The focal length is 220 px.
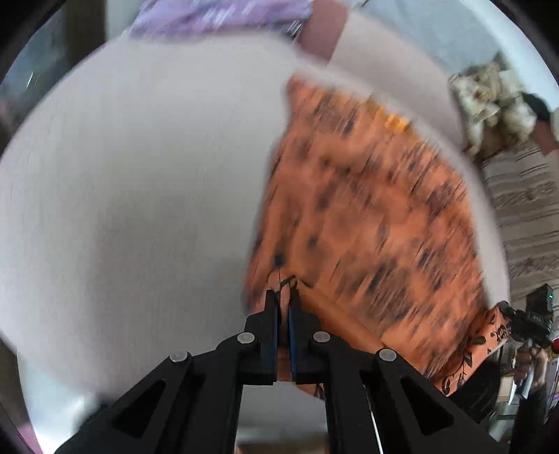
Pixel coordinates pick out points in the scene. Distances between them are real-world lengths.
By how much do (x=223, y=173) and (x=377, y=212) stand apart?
6.60 inches

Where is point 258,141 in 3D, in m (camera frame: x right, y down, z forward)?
(-0.022, -0.105, 0.215)

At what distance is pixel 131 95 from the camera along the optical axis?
0.188 m

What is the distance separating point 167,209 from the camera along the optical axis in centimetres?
15.8

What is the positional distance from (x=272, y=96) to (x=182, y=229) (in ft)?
0.762

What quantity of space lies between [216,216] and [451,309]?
0.315 meters

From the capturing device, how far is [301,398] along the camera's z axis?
13.5 cm

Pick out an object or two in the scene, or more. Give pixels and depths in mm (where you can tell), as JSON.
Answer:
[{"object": "purple patterned cloth", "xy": [217, 15]}, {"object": "pale quilted cushion", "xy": [139, 174], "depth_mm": 159}]

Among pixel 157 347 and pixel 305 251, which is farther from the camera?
pixel 305 251

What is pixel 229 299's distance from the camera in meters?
0.151

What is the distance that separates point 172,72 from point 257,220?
0.283 meters

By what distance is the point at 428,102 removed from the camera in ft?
1.485

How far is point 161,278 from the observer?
0.456ft

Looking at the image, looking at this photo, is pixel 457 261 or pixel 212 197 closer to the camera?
pixel 212 197

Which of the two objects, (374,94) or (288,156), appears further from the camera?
(374,94)

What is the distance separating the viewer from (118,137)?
0.164 m

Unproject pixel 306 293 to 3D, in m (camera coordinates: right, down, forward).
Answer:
(0.017, 0.033, 0.129)

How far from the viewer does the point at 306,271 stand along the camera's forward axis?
0.566 feet
